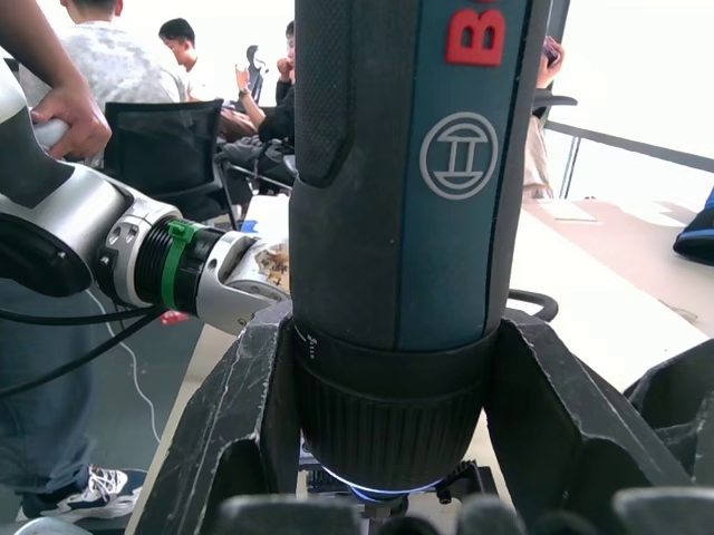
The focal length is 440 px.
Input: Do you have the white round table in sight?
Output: Nope.
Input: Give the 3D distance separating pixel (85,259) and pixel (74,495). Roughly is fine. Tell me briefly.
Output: I get 86 cm.
